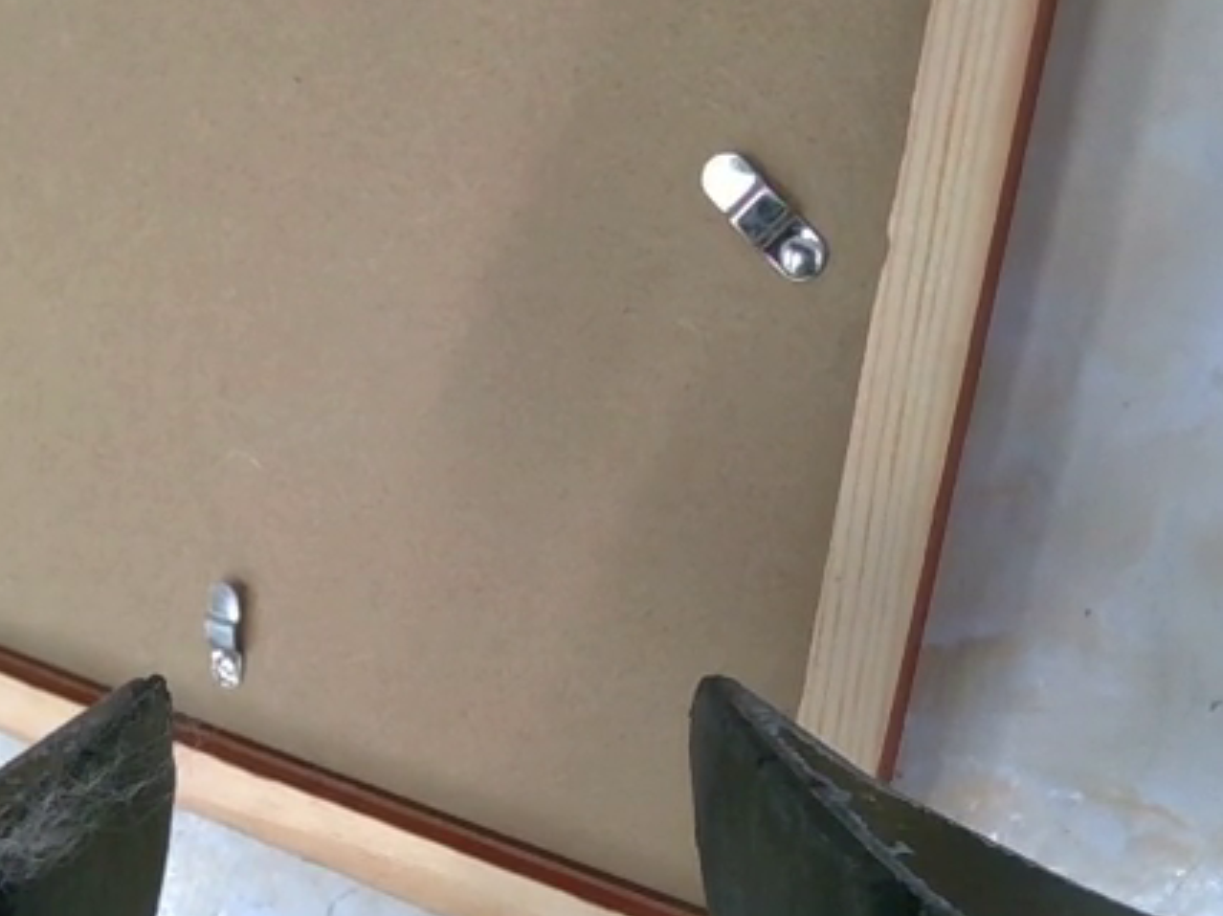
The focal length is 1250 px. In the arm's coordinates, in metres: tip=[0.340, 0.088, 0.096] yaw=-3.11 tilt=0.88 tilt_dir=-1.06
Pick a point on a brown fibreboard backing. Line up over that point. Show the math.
Brown fibreboard backing: at (113, 199)
Where the gripper would land: (658, 610)
Error right in the image ~ -0.123 m
Error up in the image ~ 0.079 m
Image right, in the arm's axes = (cos(yaw), sin(yaw)) = (cos(-3.11), sin(-3.11)) = (-1.000, -0.032)
Image up, in the arm's axes = (-sin(yaw), cos(yaw)) = (0.032, -1.000)
Move = error right * image right + error up * image up = -0.123 * (-1.000, -0.032) + 0.079 * (0.032, -1.000) = (0.126, -0.075) m
New position = tip + move = (0.340, 0.088) + (0.126, -0.075) = (0.466, 0.013) m
Distance to move = sqrt(0.126**2 + (-0.075)**2) = 0.147 m
Lined up to begin with (within 0.02 m)? 0.147 >= 0.02, so no
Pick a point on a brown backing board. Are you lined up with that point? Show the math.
Brown backing board: at (512, 888)
Where the gripper would land: (658, 610)
Error right in the image ~ -0.023 m
Error up in the image ~ -0.050 m
Image right, in the arm's axes = (cos(yaw), sin(yaw)) = (cos(-3.11), sin(-3.11)) = (-1.000, -0.032)
Image up, in the arm's axes = (-sin(yaw), cos(yaw)) = (0.032, -1.000)
Move = error right * image right + error up * image up = -0.023 * (-1.000, -0.032) + (-0.050) * (0.032, -1.000) = (0.021, 0.051) m
New position = tip + move = (0.340, 0.088) + (0.021, 0.051) = (0.361, 0.139) m
Distance to move = sqrt(0.021**2 + 0.051**2) = 0.055 m
Lined up (within 0.02 m)? 0.055 >= 0.02, so no
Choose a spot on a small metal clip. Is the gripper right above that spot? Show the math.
Small metal clip: at (756, 211)
Where the gripper would land: (658, 610)
Error right in the image ~ 0.016 m
Error up in the image ~ 0.068 m
Image right, in the arm's axes = (cos(yaw), sin(yaw)) = (cos(-3.11), sin(-3.11)) = (-1.000, -0.032)
Image up, in the arm's axes = (-sin(yaw), cos(yaw)) = (0.032, -1.000)
Move = error right * image right + error up * image up = 0.016 * (-1.000, -0.032) + 0.068 * (0.032, -1.000) = (-0.014, -0.069) m
New position = tip + move = (0.340, 0.088) + (-0.014, -0.069) = (0.326, 0.019) m
Distance to move = sqrt((-0.014)**2 + (-0.069)**2) = 0.070 m
Lined up (within 0.02 m)? 0.070 >= 0.02, so no
